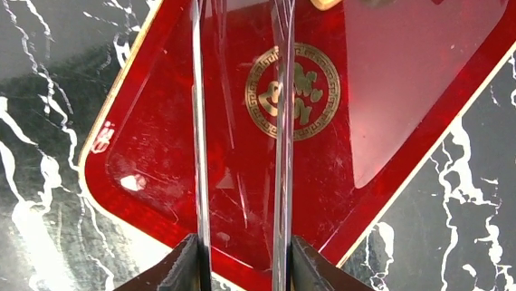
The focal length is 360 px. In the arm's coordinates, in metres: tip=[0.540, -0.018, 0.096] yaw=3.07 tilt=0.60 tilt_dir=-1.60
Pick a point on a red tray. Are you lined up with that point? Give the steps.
Red tray: at (387, 73)
Going straight down, the gripper lands at: (249, 192)
Gap right in the picture ~ 0.080 m
Gap up in the picture ~ 0.072 m
Picture right, in the arm's axes = (cos(yaw), sin(yaw)) = (cos(3.07), sin(3.07)) = (-0.997, 0.072)
Picture up, in the arm's axes = (-sin(yaw), cos(yaw)) = (-0.072, -0.997)
Move = gap right * picture right + gap up * picture up = 0.080 * (-0.997, 0.072) + 0.072 * (-0.072, -0.997) = (-0.085, -0.066) m
New position = tip + move = (0.540, -0.018) + (-0.085, -0.066) = (0.455, -0.084) m
Distance to move = sqrt((-0.085)**2 + (-0.066)**2) = 0.108 m
Lined up (within 0.02 m)? 0.108 >= 0.02, so no
